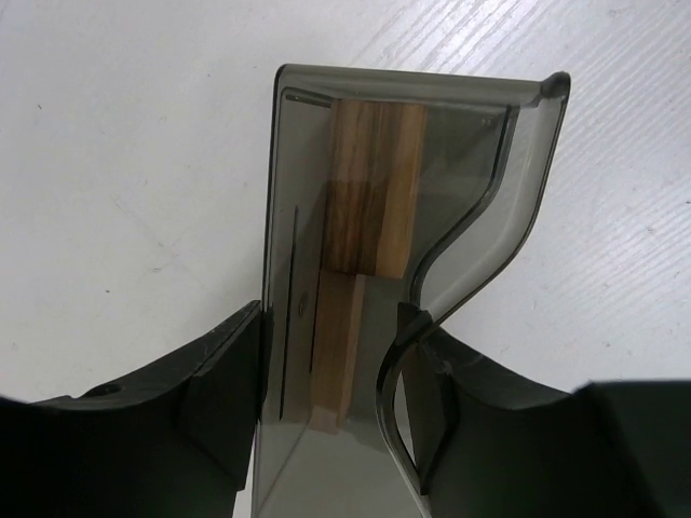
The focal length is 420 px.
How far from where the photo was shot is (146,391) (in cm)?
7.3

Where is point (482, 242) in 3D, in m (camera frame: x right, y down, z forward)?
(0.054, -0.009, 0.171)

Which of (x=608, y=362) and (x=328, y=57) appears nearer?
(x=328, y=57)

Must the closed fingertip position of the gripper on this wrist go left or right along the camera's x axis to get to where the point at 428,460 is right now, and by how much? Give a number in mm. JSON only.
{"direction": "right", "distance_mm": 23}

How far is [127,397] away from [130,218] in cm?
14.6

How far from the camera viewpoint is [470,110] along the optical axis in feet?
0.51

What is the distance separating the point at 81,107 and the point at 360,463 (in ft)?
0.67

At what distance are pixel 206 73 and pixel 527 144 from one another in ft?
0.42

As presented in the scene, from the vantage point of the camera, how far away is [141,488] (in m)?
0.06

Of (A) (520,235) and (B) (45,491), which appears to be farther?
(A) (520,235)

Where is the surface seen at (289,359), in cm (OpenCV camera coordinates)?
(-2.1, 3.4, 15.2)

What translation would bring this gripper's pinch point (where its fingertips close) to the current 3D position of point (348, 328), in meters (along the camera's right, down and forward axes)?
(0.006, 0.008, 0.011)

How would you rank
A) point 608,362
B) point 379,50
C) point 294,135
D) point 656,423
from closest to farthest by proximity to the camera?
1. point 656,423
2. point 294,135
3. point 379,50
4. point 608,362

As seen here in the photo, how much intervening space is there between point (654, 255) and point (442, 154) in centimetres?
9.2

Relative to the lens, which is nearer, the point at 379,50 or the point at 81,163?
the point at 379,50

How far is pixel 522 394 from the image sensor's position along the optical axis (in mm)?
68

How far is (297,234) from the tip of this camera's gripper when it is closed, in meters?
0.03

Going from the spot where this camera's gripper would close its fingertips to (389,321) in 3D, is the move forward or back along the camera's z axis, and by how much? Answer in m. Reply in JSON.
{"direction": "forward", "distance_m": 0.034}

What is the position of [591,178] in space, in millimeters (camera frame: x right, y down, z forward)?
(92, -33, 159)

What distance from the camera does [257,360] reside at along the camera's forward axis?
125 millimetres

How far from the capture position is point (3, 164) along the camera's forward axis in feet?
0.63

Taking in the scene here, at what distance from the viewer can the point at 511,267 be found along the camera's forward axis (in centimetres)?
17.3

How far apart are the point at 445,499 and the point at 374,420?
0.12 meters

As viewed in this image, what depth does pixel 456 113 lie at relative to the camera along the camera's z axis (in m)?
0.16

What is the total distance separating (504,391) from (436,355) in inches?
0.91

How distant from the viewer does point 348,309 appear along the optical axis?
0.16 m

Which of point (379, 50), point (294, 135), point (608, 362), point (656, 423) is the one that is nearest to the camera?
point (656, 423)
